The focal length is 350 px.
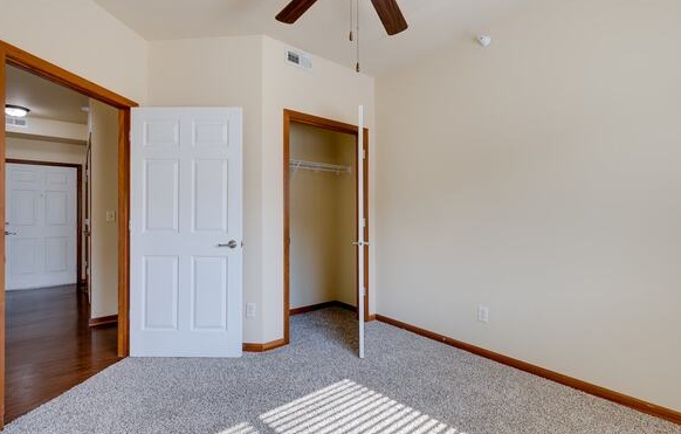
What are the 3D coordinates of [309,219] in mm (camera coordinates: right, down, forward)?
(-370, 25, 4230)

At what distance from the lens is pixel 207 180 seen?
2803mm

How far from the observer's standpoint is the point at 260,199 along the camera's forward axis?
9.70 ft

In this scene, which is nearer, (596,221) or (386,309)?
(596,221)

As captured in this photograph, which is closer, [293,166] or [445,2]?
[445,2]

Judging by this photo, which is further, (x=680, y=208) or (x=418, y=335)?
(x=418, y=335)

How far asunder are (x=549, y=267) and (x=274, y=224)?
2138mm

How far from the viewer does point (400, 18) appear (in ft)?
6.14

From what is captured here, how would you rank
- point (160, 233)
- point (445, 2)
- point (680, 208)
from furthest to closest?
point (160, 233), point (445, 2), point (680, 208)

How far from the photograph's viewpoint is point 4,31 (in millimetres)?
1854

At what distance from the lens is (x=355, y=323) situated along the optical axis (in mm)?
3702

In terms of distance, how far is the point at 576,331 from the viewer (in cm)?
230

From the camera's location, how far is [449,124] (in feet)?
9.96

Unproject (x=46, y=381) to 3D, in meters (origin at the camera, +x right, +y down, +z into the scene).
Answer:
(-1.98, 1.11, 2.43)

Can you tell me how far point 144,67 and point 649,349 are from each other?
4.11m

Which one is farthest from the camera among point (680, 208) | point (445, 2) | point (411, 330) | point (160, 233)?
point (411, 330)

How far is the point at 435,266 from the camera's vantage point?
3.19m

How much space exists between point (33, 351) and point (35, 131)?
3465 millimetres

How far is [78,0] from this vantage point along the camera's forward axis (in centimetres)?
231

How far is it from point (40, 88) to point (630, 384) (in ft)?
19.1

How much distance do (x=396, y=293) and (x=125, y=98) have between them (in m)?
2.95

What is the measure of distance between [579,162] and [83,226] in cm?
657

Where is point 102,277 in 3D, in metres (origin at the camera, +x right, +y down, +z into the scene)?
(-2.46, 0.63, 3.68)
